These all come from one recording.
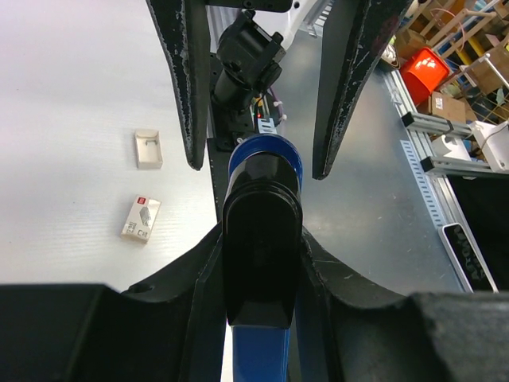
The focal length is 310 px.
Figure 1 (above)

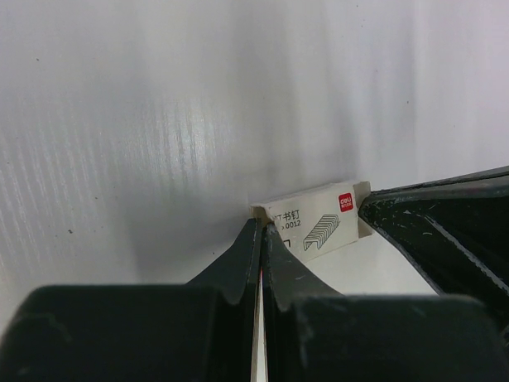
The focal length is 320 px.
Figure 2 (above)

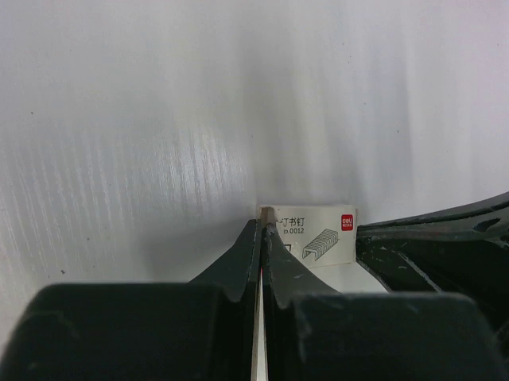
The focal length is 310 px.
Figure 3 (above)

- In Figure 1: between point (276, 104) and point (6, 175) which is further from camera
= point (276, 104)
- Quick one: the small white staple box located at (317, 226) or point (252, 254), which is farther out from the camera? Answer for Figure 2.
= small white staple box located at (317, 226)
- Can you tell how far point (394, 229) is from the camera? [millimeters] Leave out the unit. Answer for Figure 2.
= 153
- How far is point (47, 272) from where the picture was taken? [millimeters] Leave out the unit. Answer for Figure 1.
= 311
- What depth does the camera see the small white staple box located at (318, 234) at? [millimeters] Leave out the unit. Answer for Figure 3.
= 154
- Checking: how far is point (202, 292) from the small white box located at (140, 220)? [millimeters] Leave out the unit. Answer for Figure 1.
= 306
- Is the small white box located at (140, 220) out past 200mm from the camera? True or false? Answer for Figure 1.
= True.
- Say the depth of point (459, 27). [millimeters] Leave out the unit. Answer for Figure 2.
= 233
